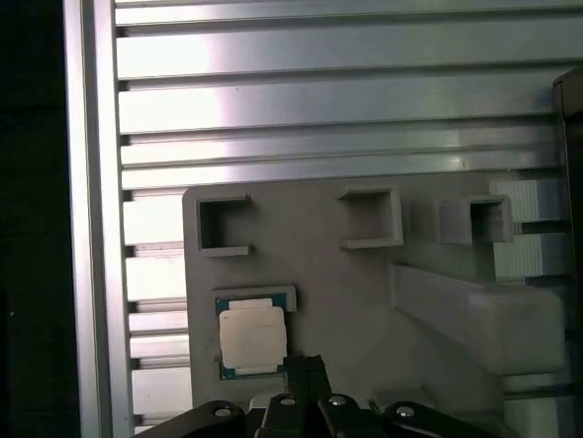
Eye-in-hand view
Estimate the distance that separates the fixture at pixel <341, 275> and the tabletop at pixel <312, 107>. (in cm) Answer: 12.3
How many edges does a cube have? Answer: Twelve edges
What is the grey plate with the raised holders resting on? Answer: The ribbed metal surface
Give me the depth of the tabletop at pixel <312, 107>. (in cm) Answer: 28.6
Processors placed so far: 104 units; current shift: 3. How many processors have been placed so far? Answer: 104 units
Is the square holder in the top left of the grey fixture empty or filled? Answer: The square holder in the top left is empty.
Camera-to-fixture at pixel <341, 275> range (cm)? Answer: 27.7
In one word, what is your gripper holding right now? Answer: Nothing
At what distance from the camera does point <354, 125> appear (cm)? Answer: 28.8
